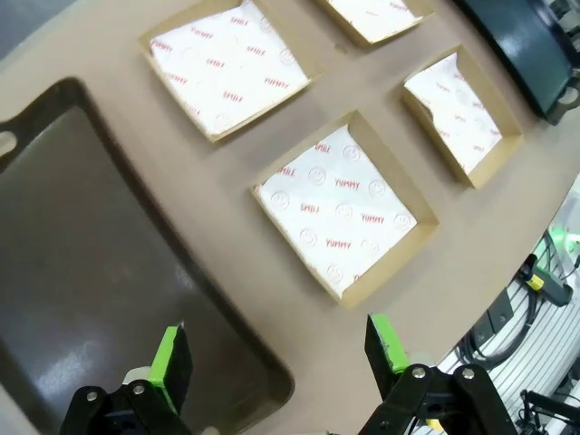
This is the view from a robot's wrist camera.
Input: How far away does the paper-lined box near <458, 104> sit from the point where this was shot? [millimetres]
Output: 358 millimetres.
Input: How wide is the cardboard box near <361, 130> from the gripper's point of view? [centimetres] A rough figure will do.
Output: 13 centimetres.
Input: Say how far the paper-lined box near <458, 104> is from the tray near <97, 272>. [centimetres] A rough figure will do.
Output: 45 centimetres.
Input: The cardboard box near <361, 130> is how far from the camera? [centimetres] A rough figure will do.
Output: 31 centimetres.
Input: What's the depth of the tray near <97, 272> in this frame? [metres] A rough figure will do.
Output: 0.28 metres.
